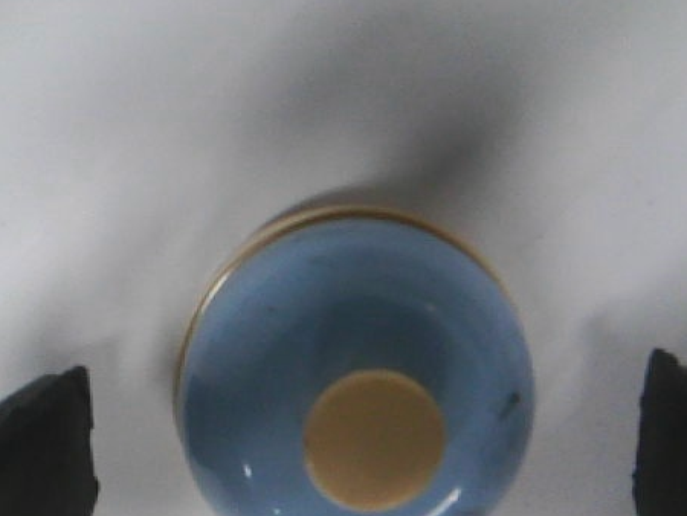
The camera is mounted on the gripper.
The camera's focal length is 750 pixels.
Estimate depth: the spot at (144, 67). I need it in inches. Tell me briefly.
Roughly 5.5 in from the viewpoint.
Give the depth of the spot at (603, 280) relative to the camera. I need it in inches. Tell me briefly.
The camera is 5.8 in from the spot at (603, 280).
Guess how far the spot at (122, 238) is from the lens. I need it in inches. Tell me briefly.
The spot at (122, 238) sits about 5.6 in away.
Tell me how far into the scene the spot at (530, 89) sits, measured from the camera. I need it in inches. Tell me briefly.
Around 5.6 in.
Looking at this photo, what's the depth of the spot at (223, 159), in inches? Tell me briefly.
Estimated at 5.6 in.
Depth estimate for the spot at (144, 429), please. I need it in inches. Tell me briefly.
It's 5.7 in away.
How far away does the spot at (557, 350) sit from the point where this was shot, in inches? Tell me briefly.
Maybe 5.8 in.
